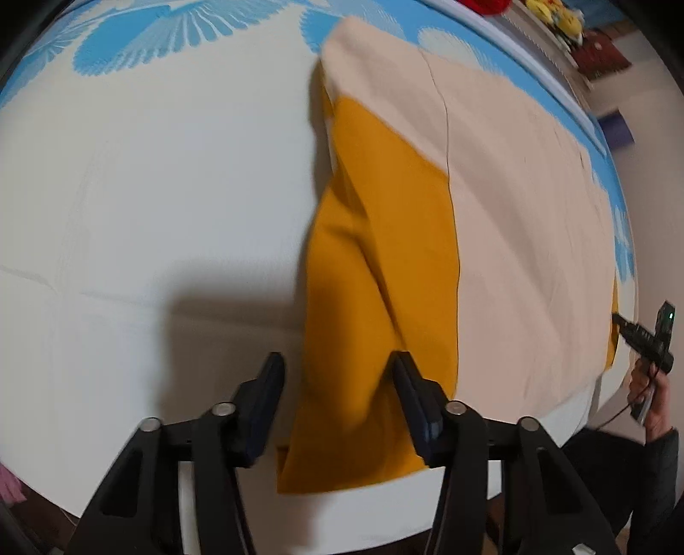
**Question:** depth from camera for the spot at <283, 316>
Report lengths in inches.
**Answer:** Estimated at 6.0 inches.

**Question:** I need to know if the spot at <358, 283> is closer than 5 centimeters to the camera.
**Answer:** No

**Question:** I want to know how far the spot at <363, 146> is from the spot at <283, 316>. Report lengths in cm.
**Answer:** approx 10.6 centimeters

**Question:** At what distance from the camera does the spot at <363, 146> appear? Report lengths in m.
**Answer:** It's roughly 0.122 meters from the lens.

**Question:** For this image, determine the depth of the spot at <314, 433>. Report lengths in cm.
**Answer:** The spot at <314, 433> sits about 11.1 centimeters away.

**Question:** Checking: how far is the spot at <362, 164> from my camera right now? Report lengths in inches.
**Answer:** It's 4.8 inches away.

